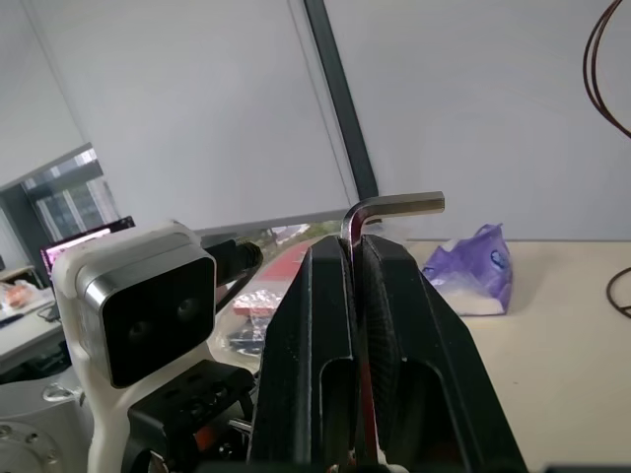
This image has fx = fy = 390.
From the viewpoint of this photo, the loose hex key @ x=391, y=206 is 10.0 centimeters away.
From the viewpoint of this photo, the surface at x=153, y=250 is 13.0 centimeters away.
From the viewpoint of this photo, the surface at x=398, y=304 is 6.8 centimeters away.
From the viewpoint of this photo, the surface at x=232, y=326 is 52.2 centimeters away.
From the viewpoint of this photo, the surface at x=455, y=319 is 6.8 centimeters away.
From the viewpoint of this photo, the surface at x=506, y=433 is 5.5 centimeters away.
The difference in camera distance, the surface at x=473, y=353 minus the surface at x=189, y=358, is -8.8 centimeters.
